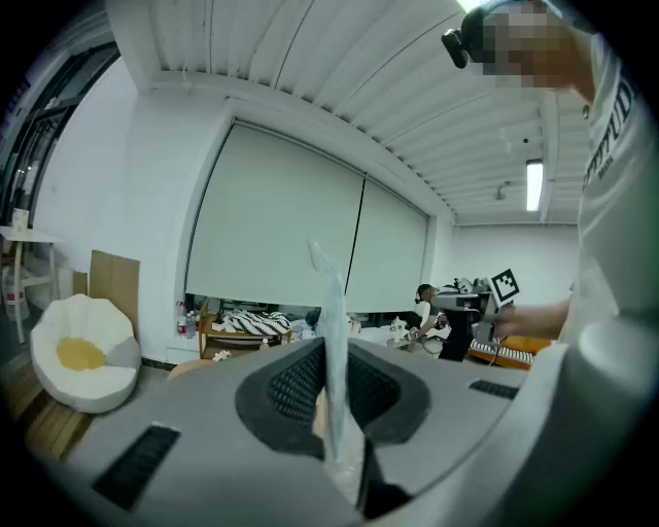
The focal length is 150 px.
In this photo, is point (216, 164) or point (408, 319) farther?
point (408, 319)

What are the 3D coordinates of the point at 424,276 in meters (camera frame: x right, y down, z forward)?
(1.857, 0.258, 2.742)

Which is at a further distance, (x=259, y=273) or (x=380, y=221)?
(x=380, y=221)

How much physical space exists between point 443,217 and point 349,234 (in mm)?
2322

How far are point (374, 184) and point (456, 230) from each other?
258.0 cm

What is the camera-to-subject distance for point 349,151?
5.342ft

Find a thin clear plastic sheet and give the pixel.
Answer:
[333,308]

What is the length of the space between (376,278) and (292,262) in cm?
123.4

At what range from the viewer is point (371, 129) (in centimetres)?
149.6

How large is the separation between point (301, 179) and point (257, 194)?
49.9 centimetres

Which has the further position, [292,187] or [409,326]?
[409,326]

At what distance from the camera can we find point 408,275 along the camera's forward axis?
101.51 inches

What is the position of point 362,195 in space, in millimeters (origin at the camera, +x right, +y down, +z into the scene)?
(460, -927, 1988)

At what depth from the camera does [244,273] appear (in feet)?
4.585

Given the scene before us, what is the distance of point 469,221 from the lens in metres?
2.728

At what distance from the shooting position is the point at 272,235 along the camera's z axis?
1.497 m

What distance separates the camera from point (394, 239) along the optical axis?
234.0 centimetres

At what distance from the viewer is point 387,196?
2.218 metres
